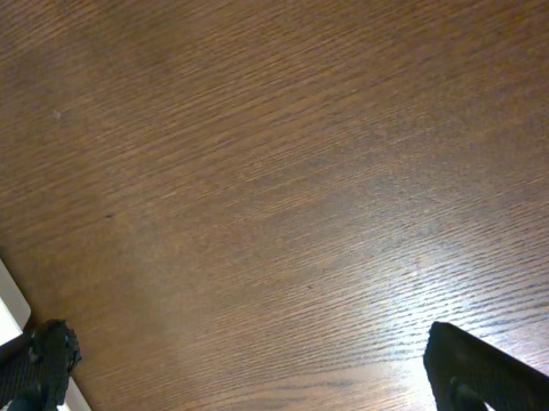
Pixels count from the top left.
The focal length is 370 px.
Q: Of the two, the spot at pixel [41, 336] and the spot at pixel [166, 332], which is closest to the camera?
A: spot at pixel [41, 336]
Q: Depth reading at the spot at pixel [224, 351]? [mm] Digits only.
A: 249
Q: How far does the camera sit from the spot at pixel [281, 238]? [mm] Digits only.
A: 231
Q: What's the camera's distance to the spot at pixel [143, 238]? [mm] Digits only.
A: 226
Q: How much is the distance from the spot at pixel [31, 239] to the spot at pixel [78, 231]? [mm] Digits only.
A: 31
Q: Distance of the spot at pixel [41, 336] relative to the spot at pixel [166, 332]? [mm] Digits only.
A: 175
